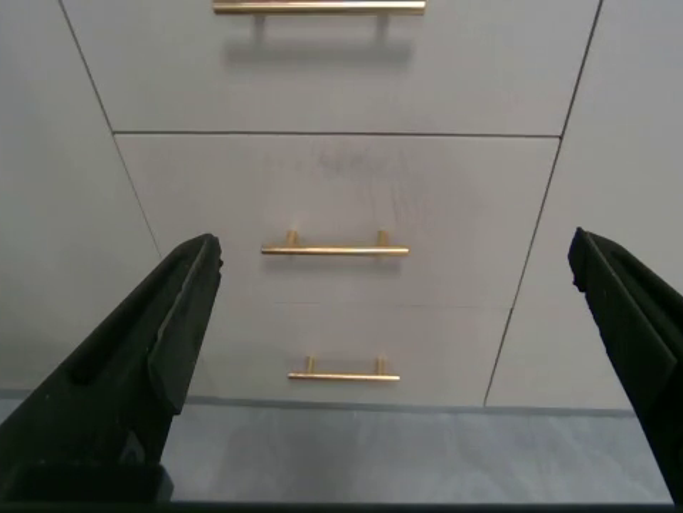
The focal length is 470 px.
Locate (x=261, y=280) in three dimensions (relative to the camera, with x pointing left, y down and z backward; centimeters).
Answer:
(9.0, 2.6, -53.0)

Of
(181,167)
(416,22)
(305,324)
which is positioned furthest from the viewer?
(305,324)

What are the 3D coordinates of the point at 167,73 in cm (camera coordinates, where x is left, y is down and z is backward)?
(13.4, -14.1, -36.4)

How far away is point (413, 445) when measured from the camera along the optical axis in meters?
0.74

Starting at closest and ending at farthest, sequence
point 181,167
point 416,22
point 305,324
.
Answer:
1. point 416,22
2. point 181,167
3. point 305,324

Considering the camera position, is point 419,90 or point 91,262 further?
point 91,262

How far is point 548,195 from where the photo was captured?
0.43 meters

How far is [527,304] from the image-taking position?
543mm

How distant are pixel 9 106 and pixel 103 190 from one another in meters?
0.10

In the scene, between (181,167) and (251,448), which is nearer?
(181,167)

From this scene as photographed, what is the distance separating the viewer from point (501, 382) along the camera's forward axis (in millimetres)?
668

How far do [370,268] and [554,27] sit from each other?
28.5cm

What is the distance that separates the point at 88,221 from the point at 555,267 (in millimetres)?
492

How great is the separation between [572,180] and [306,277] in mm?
288

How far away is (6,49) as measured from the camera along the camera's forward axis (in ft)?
1.18

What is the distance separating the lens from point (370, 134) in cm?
39.2

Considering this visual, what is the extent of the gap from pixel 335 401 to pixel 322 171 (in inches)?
16.76

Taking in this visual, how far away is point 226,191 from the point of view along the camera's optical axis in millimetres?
442

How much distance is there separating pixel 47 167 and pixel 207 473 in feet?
1.70

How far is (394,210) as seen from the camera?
1.473 feet

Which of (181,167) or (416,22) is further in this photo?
(181,167)

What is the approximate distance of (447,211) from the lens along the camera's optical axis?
449 millimetres

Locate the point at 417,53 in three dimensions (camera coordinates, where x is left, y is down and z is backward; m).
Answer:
(-0.056, -0.150, -0.342)
